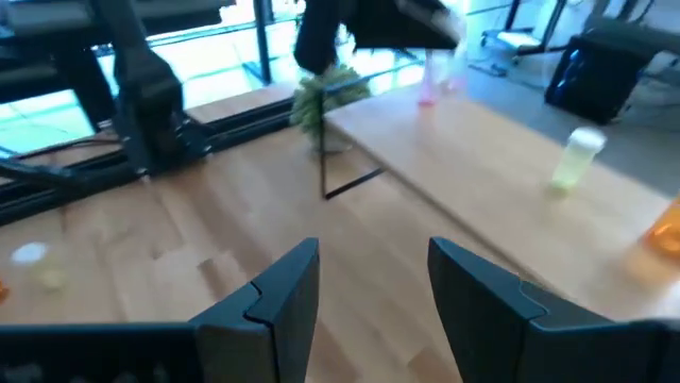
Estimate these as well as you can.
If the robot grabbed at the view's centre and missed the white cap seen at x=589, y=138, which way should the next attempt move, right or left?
right
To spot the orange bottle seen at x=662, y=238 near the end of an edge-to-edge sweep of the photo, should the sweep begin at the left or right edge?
left
